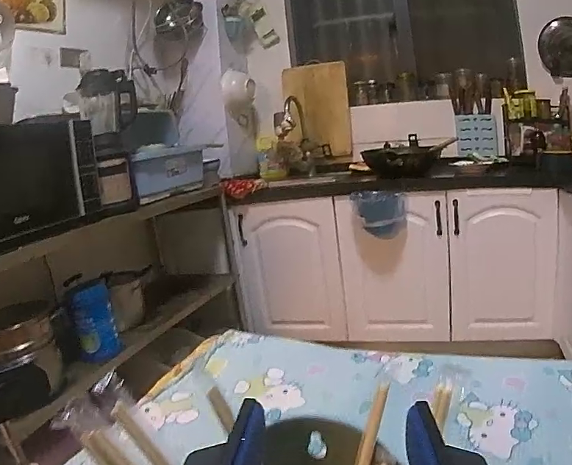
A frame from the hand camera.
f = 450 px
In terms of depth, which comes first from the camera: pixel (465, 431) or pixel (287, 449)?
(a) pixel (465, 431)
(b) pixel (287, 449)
b
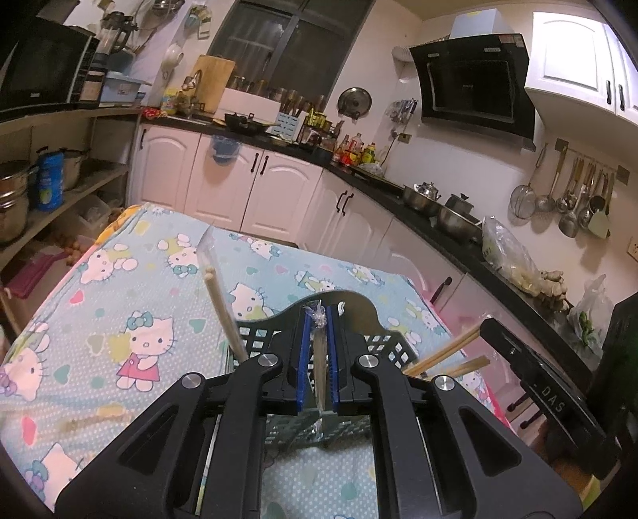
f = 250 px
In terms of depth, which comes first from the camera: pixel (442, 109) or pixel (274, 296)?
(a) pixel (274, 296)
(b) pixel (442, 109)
a
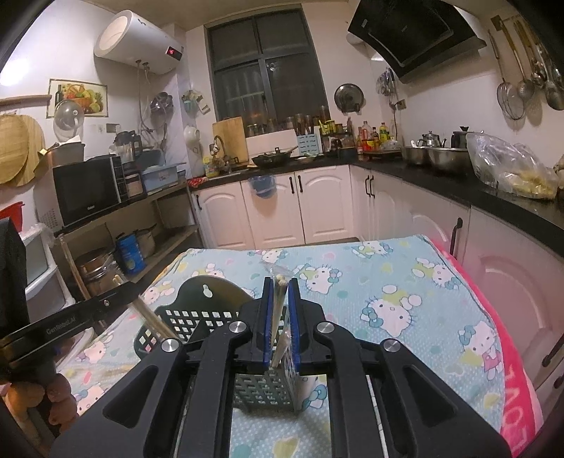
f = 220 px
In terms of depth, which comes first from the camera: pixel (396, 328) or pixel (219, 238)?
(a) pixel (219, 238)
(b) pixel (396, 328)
b
